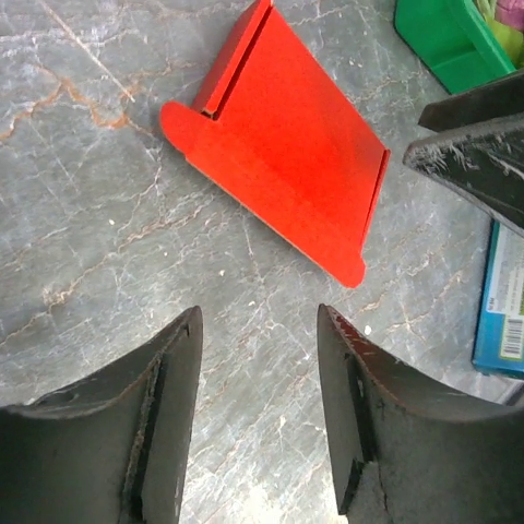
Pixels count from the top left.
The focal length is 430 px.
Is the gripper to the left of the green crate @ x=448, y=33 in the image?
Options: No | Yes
Yes
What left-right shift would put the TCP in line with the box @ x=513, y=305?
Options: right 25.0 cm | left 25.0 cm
right 25.0 cm
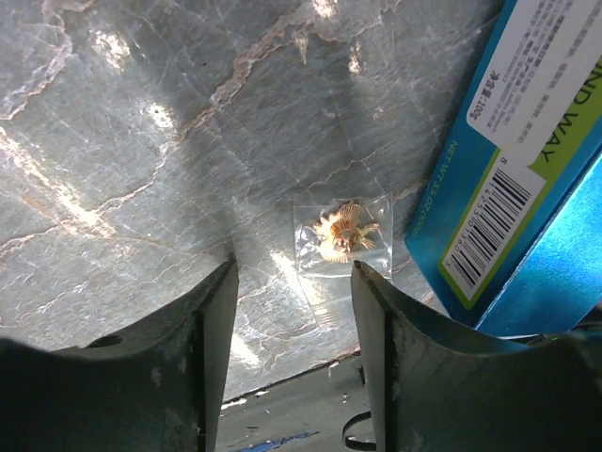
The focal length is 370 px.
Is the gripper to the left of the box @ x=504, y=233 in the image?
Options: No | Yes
Yes
